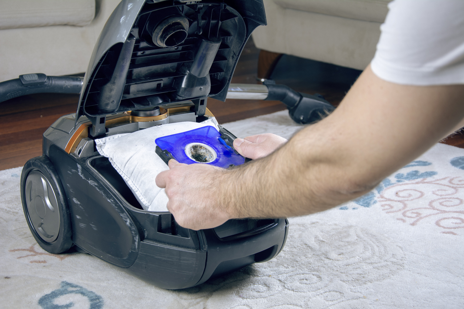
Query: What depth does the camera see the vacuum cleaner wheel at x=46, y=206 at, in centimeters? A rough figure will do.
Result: 97 cm.
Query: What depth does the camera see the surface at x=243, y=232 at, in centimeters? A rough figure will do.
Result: 87 cm.
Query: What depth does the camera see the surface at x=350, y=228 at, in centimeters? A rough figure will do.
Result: 110 cm.
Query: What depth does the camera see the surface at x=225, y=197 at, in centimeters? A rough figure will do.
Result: 78 cm.
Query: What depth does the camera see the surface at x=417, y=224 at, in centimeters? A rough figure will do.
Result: 111 cm.
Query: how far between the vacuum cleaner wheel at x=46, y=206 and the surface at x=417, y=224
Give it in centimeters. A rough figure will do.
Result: 65 cm.
